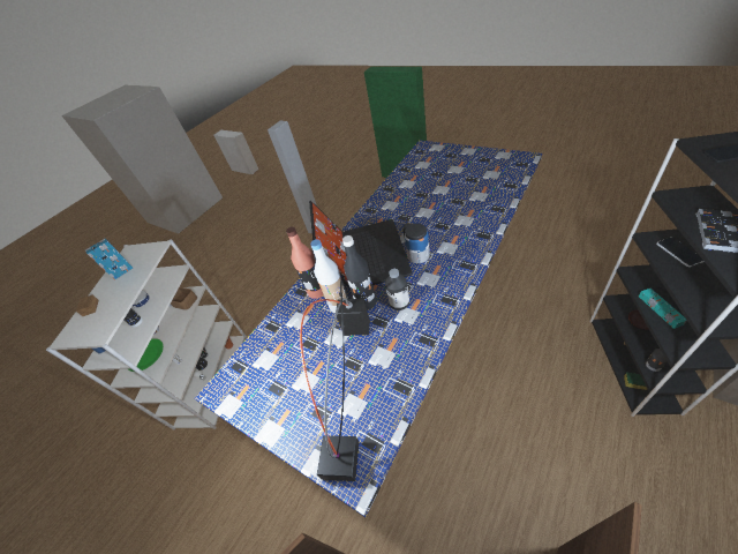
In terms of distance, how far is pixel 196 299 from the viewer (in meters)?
1.964

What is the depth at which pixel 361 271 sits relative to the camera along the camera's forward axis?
1.115 m

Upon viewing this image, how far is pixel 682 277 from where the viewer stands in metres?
1.364

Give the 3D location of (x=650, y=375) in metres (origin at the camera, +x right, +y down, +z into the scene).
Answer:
(1.228, 0.429, 1.557)

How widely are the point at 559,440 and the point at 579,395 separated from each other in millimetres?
261

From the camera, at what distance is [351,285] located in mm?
1168

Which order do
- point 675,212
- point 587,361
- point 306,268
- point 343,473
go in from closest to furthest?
1. point 343,473
2. point 306,268
3. point 675,212
4. point 587,361

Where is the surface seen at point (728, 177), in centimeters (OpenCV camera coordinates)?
(108.0, -30.0, 107.6)

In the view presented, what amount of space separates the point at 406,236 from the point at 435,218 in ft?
0.956

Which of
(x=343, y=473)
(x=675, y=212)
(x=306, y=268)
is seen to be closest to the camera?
(x=343, y=473)

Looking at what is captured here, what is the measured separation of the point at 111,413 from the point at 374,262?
2004 millimetres

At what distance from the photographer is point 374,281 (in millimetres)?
1319

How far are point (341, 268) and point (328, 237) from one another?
14.0cm

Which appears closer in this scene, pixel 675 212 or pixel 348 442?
pixel 348 442

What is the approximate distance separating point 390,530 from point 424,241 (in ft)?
4.108

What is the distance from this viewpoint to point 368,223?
1.573 metres

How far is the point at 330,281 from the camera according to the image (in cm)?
114.3

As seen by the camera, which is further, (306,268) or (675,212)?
(675,212)

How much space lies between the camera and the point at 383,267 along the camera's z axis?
1.357 metres

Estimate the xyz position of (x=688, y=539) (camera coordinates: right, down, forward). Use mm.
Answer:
(1215, 996, 1358)

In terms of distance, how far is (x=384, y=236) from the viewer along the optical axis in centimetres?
147.8

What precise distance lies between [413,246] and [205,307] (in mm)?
1467

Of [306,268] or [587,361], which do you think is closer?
[306,268]
